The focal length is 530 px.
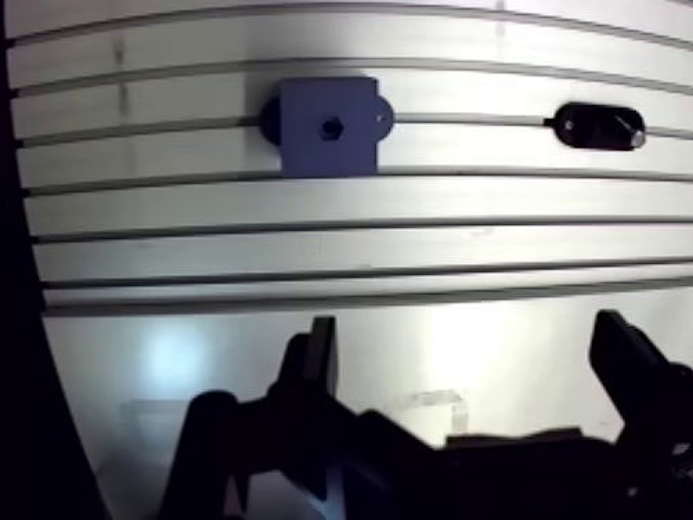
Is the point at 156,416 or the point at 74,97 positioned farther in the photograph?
the point at 156,416

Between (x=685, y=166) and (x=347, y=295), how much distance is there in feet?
1.321

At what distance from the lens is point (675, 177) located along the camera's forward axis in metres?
0.510

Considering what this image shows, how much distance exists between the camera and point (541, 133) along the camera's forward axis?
0.478m

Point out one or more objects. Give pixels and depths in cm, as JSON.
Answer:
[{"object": "blue block", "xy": [328, 126], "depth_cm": 40.3}, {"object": "slotted table", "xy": [385, 249], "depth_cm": 51.0}]

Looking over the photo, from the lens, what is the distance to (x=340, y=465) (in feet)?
0.331

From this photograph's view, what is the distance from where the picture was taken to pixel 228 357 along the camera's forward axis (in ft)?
1.735

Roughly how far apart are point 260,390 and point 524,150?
36.4 cm

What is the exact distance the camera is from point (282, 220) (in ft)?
1.612

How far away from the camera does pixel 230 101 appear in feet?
1.471

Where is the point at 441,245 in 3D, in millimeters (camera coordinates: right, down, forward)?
(93, -14, 513)

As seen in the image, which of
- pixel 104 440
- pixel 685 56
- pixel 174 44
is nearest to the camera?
pixel 174 44

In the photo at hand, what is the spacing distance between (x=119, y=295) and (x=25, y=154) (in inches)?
6.85

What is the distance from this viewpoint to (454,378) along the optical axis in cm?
56.3

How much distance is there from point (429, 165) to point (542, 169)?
11.7 centimetres

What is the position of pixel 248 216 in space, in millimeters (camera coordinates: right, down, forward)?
(-91, -40, 488)

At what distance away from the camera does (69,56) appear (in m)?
0.416

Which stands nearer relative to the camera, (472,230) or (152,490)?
(472,230)
